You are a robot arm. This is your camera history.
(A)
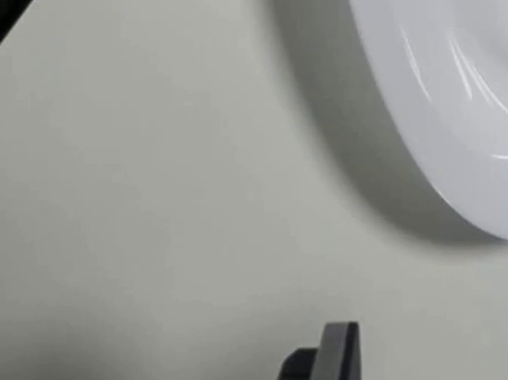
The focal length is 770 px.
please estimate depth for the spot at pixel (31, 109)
24 centimeters
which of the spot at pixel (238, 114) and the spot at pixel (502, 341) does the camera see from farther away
the spot at pixel (502, 341)
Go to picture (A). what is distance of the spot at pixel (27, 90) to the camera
23 centimeters
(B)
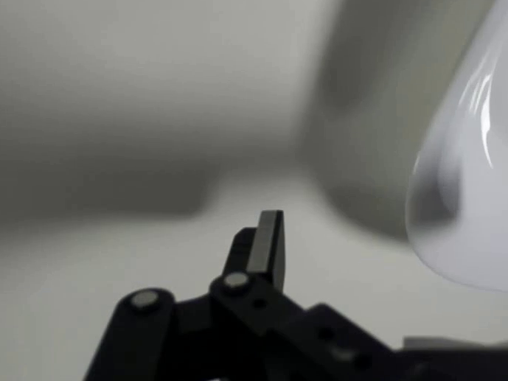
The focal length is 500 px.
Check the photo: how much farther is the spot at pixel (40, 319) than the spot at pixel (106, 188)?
3 centimeters
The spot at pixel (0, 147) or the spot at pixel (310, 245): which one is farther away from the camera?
the spot at pixel (310, 245)
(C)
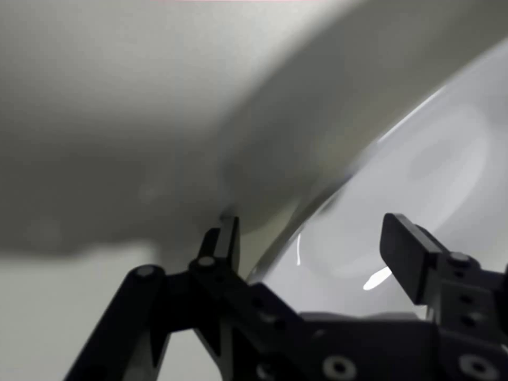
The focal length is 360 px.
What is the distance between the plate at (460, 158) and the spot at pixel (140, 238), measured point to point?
17 centimeters
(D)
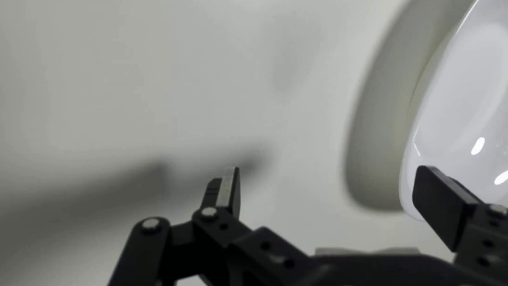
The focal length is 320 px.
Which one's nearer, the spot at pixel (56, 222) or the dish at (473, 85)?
the spot at pixel (56, 222)
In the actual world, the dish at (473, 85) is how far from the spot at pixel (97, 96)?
27 centimeters
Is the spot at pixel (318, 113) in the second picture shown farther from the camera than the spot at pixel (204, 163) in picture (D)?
no
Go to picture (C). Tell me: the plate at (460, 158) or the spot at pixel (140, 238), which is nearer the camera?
the spot at pixel (140, 238)
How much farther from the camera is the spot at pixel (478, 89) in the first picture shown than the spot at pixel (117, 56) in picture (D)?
10 centimeters
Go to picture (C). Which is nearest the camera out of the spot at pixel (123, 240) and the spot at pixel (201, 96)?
the spot at pixel (201, 96)
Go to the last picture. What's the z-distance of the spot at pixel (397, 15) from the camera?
20 centimeters
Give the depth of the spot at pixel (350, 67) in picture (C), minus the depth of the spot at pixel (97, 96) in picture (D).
-2 centimeters
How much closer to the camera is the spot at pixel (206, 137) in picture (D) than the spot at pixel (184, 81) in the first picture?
6 centimeters
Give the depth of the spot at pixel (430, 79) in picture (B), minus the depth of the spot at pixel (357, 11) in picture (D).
-3 centimeters
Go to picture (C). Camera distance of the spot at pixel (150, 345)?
10 centimeters
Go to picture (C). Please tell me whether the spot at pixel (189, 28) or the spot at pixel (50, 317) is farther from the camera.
the spot at pixel (50, 317)
